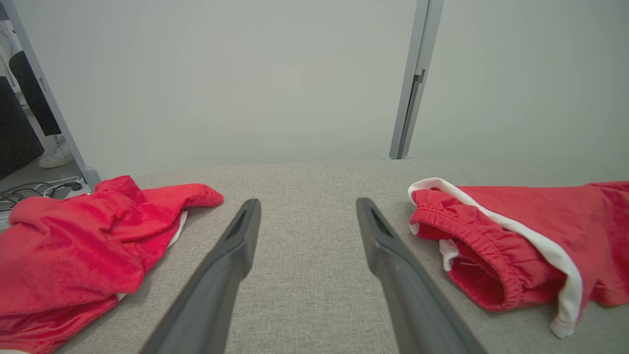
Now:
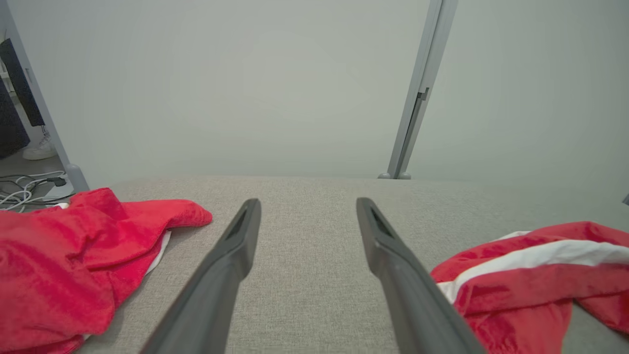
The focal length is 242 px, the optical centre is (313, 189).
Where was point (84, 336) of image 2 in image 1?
[119, 296]
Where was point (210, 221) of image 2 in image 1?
[222, 202]
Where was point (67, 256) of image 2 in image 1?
[100, 229]
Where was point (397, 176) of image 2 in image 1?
[399, 155]
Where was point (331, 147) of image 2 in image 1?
[332, 134]
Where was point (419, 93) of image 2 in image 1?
[416, 76]
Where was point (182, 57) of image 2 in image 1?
[184, 56]
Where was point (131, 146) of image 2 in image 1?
[142, 146]
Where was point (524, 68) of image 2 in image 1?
[519, 42]
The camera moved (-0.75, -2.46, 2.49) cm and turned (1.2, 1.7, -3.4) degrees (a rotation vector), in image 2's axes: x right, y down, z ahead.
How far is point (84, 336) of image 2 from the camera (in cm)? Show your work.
In image 1: (119, 296)
Lens distortion: too large to triangulate
Depth ~ 17.6 cm
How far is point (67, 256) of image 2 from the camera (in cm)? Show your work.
In image 1: (100, 229)
Lens distortion: too large to triangulate
Depth ~ 18.7 cm
